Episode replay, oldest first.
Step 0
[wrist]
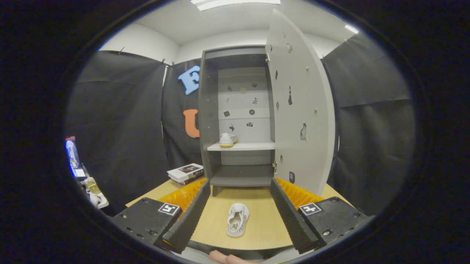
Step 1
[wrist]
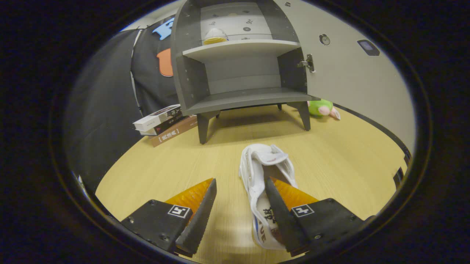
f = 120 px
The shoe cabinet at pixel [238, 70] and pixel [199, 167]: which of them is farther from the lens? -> shoe cabinet at pixel [238, 70]
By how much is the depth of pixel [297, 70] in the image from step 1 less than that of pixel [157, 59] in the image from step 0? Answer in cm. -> 45.3
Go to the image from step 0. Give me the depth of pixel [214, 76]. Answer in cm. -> 69.5
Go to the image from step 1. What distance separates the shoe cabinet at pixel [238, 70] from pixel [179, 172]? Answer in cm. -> 50.6
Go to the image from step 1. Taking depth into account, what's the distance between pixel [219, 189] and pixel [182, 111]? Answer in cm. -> 23.1
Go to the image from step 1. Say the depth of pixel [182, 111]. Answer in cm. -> 27.8
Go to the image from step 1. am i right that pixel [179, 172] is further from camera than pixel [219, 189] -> Yes
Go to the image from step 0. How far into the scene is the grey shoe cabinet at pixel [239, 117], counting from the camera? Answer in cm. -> 78.7
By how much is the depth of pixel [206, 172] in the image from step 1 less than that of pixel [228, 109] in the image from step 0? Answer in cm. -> 54.2
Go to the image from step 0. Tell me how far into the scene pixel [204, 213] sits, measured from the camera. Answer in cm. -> 41.4
